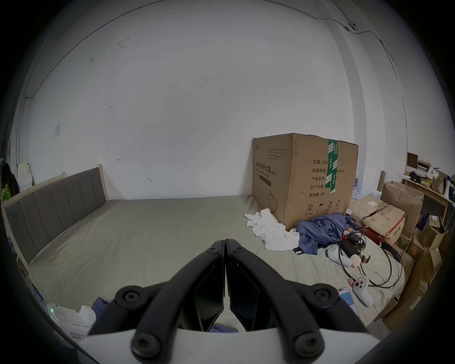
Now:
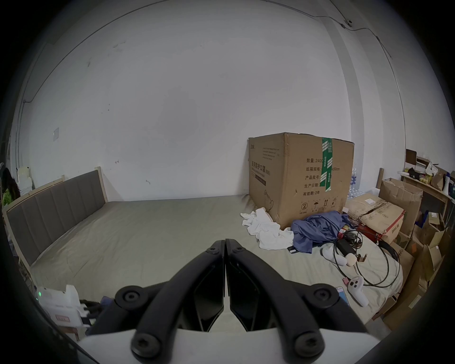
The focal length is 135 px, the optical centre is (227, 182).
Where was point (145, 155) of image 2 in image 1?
[147, 153]
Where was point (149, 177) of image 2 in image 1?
[151, 175]
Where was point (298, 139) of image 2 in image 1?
[305, 140]
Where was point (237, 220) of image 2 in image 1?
[242, 220]
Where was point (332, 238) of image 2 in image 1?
[336, 240]
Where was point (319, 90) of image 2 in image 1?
[323, 92]
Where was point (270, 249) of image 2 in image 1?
[276, 250]
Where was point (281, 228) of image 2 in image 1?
[287, 229]
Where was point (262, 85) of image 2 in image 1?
[267, 85]
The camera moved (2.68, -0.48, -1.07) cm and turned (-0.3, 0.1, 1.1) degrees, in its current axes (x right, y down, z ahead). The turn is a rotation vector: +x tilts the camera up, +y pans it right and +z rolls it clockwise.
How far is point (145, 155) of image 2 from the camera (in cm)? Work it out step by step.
In image 1: (147, 153)
Lens distortion: too large to triangulate
Depth by eye ≈ 103.1 cm
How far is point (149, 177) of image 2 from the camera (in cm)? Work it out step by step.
In image 1: (151, 175)
Lens distortion: too large to triangulate
Depth by eye ≈ 108.6 cm
